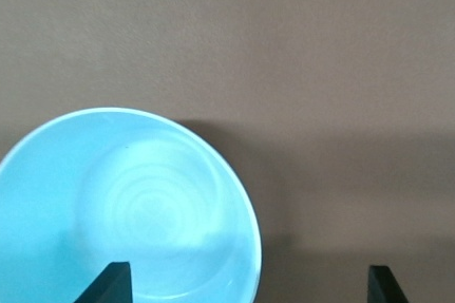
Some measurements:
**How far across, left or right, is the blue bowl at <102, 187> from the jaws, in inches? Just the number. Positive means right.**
-3.1

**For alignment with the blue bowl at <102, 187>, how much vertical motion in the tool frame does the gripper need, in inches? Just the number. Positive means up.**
+0.9

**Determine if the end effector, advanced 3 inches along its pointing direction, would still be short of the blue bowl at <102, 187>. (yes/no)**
No.

